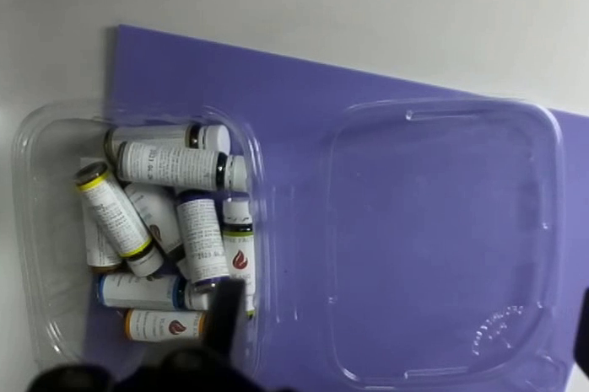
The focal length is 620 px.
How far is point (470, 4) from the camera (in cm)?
35.4
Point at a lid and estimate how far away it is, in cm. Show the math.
Pixel: (440, 169)
Edge pixels: (438, 100), (444, 382)
Size in the image = sqrt((444 - 438)^2 + (382 - 100)^2) = 282 px
Actual size: about 18.2 cm
Distance from the camera = focal length * actual size / size in the image = 620 * 18.2 / 282 = 40.0 cm
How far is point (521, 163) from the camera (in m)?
0.367
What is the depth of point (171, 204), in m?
0.400
